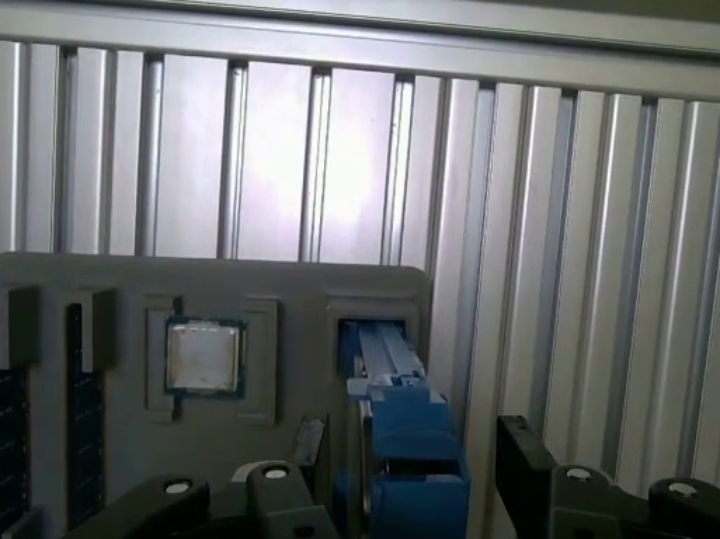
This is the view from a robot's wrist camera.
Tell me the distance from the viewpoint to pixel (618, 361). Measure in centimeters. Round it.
27 centimeters.
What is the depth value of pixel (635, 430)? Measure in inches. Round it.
11 inches.
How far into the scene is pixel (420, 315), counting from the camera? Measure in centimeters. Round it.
27 centimeters.
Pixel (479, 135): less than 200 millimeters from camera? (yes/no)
No.
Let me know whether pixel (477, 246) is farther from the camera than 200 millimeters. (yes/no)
Yes.
